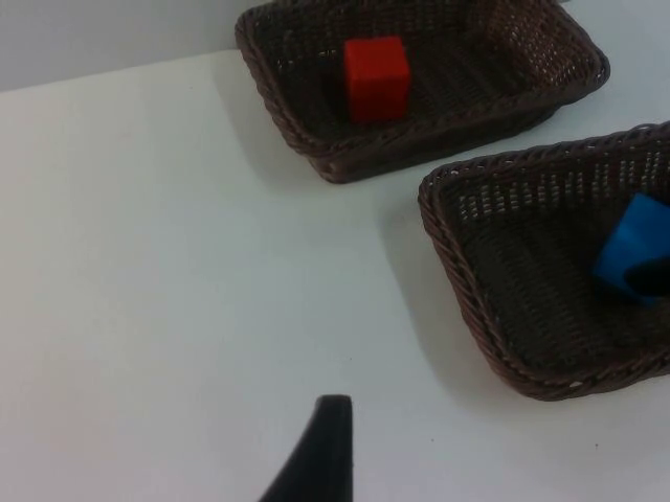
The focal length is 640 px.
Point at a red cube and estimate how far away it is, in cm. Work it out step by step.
Pixel: (375, 62)
Opposite edges: (375, 37), (380, 120)
Size in pixels = sqrt((380 - 375)^2 + (120 - 37)^2) = 83 px
Real size ≈ 6.9 cm
Distance = focal length * real size / size in pixels = 640 * 6.9 / 83 = 53.2 cm
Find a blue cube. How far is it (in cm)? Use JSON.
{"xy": [641, 237], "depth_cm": 45.3}
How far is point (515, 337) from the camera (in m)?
0.461
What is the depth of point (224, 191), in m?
0.546
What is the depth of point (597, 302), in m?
0.481
